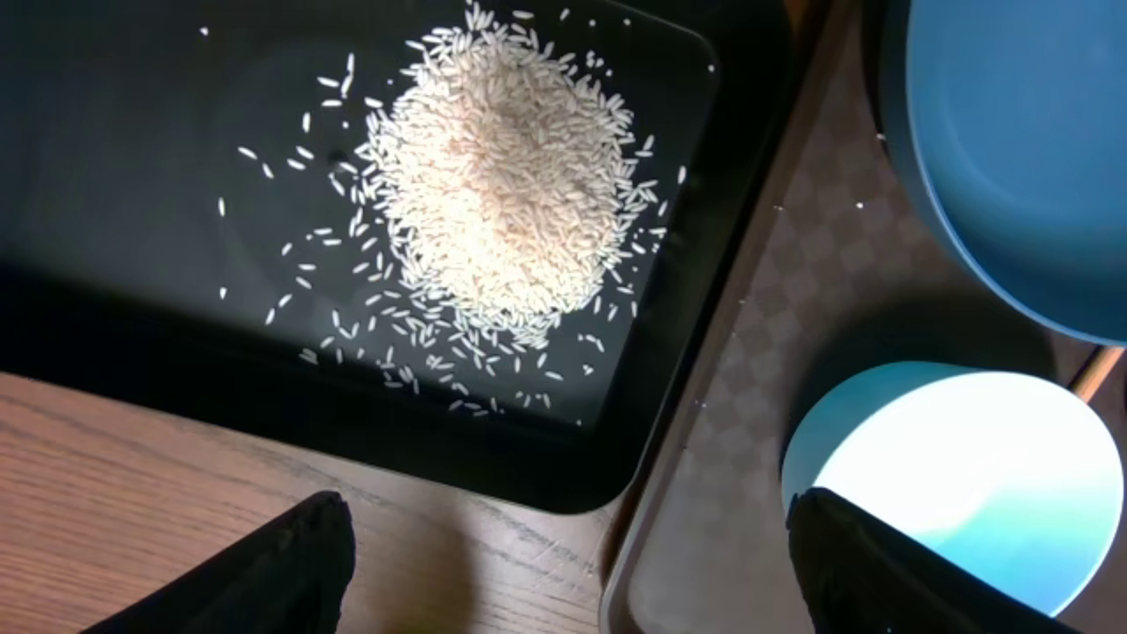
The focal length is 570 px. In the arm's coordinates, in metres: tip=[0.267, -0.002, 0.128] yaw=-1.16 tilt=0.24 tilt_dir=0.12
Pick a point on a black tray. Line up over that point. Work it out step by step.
Black tray: at (124, 328)
Where the gripper would land: (542, 325)
Offset right in the picture ≈ -0.160 m
Offset up in the picture ≈ -0.001 m
Picture right, in the arm's axes = (cos(yaw), sin(yaw)) = (cos(-1.16), sin(-1.16)) = (0.399, -0.917)
Picture up, in the arm's axes = (-sin(yaw), cos(yaw)) = (0.917, 0.399)
Move = offset right * picture right + offset up * picture up = -0.160 * (0.399, -0.917) + (-0.001) * (0.917, 0.399) = (-0.065, 0.146) m
Goal = tip + move = (0.267, -0.002) + (-0.065, 0.146) = (0.202, 0.144) m
Length of the move = sqrt((-0.065)^2 + 0.146^2) = 0.160 m
Lined up to begin with (within 0.02 m)? 0.160 >= 0.02, so no
